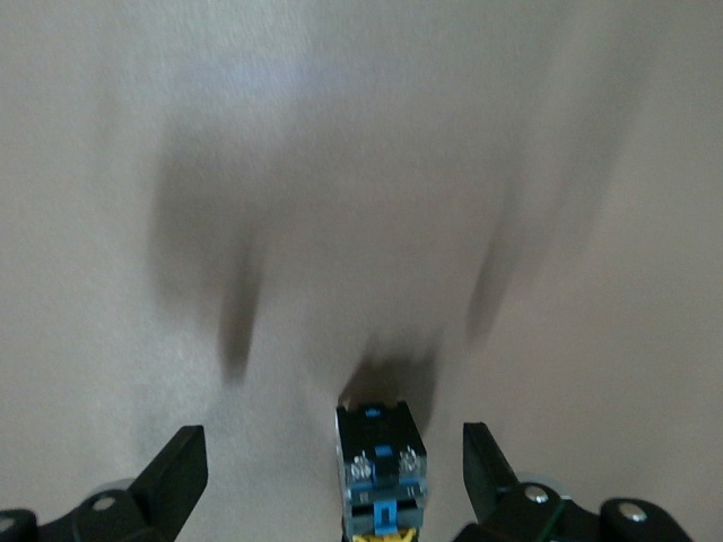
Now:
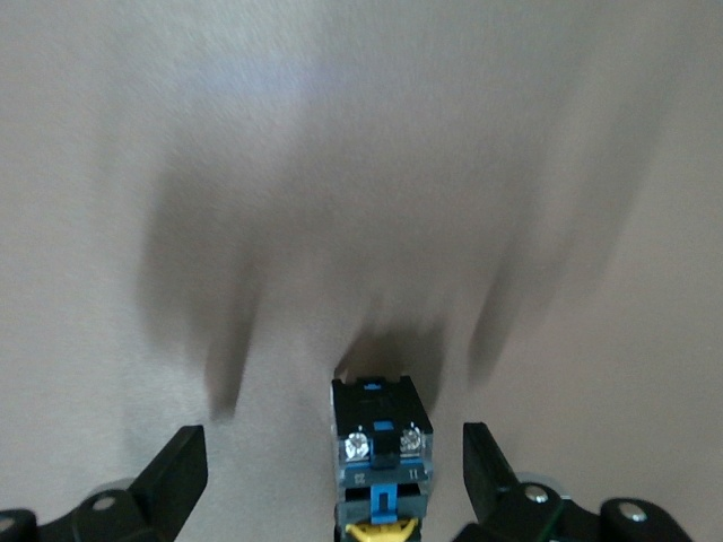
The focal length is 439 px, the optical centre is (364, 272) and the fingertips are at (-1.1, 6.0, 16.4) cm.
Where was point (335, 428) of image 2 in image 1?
[340, 452]
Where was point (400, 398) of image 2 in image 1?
[397, 423]
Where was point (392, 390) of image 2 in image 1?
[390, 415]
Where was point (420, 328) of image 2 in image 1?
[414, 358]
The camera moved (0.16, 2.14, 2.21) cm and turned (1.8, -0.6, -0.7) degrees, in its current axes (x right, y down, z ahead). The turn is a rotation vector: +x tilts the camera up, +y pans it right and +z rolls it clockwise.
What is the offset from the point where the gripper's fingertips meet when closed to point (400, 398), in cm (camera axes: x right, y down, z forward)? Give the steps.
In image 1: (397, 423)
Lens distortion: small
Without the rotation = (397, 423) rotated by (-1.8, 0.6, 0.7) degrees = (400, 439)
Shift in y = 439 - 398 = 41 px
Pixels from centre = 439 - 272 = 167 px
Depth = (focal length × move down - pixels from centre × move ahead) / shift = (439 × 2.14 - 167 × 2.21) / 41 = (939.46 - 369.07) / 41 = 570.39 / 41 = 13.9 cm
Right of the camera = (x - centre x) × depth / focal length = (400 - 364) × 13.9 / 439 = 1.1 cm
Down from the camera = (y - centre y) × depth / focal length = (398 - 272) × 13.9 / 439 = 4.0 cm
Offset = (right, down, depth) - fingertips = (1.1, 4.0, 13.9) - (-1.1, 6.0, 16.4) = (2.2, -2.0, -2.5) cm
Would closing now pinch that exact spot? no
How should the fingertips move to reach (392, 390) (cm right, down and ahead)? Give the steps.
In image 1: (390, 415)
Lens distortion: small
Without the rotation = (390, 415) rotated by (-1.8, 0.6, 0.7) degrees = (393, 431)
Shift in y = 431 - 390 = 41 px
Pixels from centre = 431 - 272 = 159 px
Depth = (focal length × move down - pixels from centre × move ahead) / shift = (439 × 2.14 - 159 × 2.21) / 41 = (939.46 - 351.39) / 41 = 588.07 / 41 = 14.3 cm
Right of the camera = (x - centre x) × depth / focal length = (392 - 364) × 14.3 / 439 = 0.9 cm
Down from the camera = (y - centre y) × depth / focal length = (390 - 272) × 14.3 / 439 = 3.8 cm
Offset = (right, down, depth) - fingertips = (0.9, 3.8, 14.3) - (-1.1, 6.0, 16.4) = (2.0, -2.2, -2.1) cm
Would closing now pinch that exact spot? no
